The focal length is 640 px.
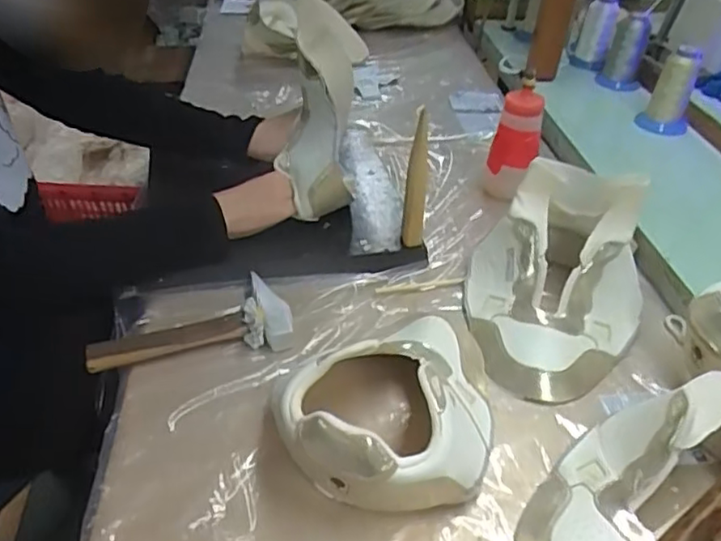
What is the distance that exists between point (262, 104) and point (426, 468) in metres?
0.736

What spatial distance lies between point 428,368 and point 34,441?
0.484 m

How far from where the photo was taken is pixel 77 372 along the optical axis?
2.164 feet

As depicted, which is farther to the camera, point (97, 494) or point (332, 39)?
point (332, 39)

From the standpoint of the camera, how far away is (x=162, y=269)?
0.636 m

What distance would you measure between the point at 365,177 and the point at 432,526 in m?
0.462

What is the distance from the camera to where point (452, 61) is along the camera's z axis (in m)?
1.226

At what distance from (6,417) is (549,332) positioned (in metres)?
0.564

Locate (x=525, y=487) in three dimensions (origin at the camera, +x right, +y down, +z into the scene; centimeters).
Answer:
(12.4, 16.3, 48.7)

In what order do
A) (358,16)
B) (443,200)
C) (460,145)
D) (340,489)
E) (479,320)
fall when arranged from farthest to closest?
(358,16)
(460,145)
(443,200)
(479,320)
(340,489)

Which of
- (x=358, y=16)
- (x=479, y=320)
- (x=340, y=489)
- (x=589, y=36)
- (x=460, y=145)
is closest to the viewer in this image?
(x=340, y=489)

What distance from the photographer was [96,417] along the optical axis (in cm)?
70.0

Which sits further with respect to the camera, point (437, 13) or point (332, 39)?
point (437, 13)

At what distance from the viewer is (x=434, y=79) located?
1.163 meters

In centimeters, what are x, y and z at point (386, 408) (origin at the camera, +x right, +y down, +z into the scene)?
(2.2, 11.7, 54.2)

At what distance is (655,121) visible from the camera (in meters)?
0.935

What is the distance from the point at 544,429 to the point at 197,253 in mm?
373

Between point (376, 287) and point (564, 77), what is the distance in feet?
2.107

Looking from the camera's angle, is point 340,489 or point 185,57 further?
point 185,57

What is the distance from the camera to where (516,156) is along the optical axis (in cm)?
79.0

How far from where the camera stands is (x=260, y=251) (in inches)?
26.13

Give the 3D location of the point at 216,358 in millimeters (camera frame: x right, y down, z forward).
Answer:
(-131, 80, 577)

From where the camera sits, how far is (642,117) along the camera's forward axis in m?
0.942
